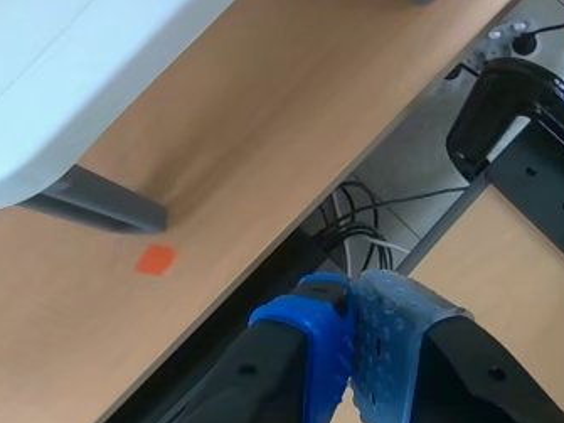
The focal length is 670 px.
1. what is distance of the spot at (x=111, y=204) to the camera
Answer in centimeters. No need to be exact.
35 centimeters
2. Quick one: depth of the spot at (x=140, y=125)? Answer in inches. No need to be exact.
18 inches
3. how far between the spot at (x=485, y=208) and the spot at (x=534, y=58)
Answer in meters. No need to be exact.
0.87 meters
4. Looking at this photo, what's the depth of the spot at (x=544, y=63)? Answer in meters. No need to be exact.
1.16 meters
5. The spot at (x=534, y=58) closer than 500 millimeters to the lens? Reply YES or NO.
NO
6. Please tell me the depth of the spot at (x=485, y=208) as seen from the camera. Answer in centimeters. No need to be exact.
40 centimeters
